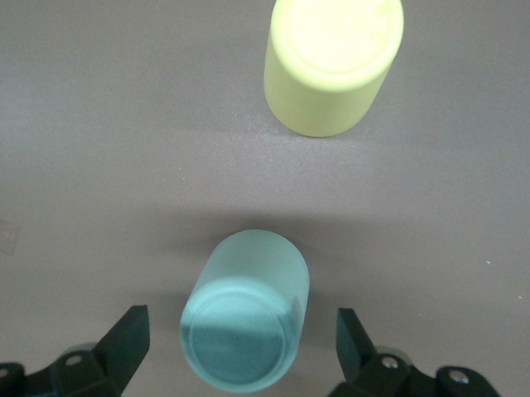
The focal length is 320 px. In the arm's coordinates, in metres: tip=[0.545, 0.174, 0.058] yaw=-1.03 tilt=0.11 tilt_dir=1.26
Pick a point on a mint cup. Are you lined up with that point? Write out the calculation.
Mint cup: at (246, 321)
Where the gripper would land: (246, 316)
Offset right in the image ≈ 0.003 m
Offset up in the image ≈ 0.007 m
Image right, in the arm's axes = (cos(yaw), sin(yaw)) = (cos(-1.03), sin(-1.03)) = (0.515, -0.857)
Image up, in the arm's axes = (-sin(yaw), cos(yaw)) = (0.857, 0.515)
Move = offset right × image right + offset up × image up = 0.003 × (0.515, -0.857) + 0.007 × (0.857, 0.515) = (0.008, 0.001) m
New position = tip + move = (0.545, 0.174) + (0.008, 0.001) = (0.553, 0.175) m
Length of the move = √(0.008² + 0.001²) = 0.008 m
Lined up (within 0.02 m)? 0.008 < 0.02, so yes
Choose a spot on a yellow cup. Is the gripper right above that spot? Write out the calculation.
Yellow cup: at (333, 63)
Where the gripper would land: (246, 316)
Offset right in the image ≈ 0.042 m
Offset up in the image ≈ 0.117 m
Image right, in the arm's axes = (cos(yaw), sin(yaw)) = (cos(-1.03), sin(-1.03)) = (0.515, -0.857)
Image up, in the arm's axes = (-sin(yaw), cos(yaw)) = (0.857, 0.515)
Move = offset right × image right + offset up × image up = 0.042 × (0.515, -0.857) + 0.117 × (0.857, 0.515) = (0.122, 0.024) m
New position = tip + move = (0.545, 0.174) + (0.122, 0.024) = (0.667, 0.198) m
Length of the move = √(0.122² + 0.024²) = 0.124 m
Lined up (within 0.02 m)? 0.124 ≥ 0.02, so no
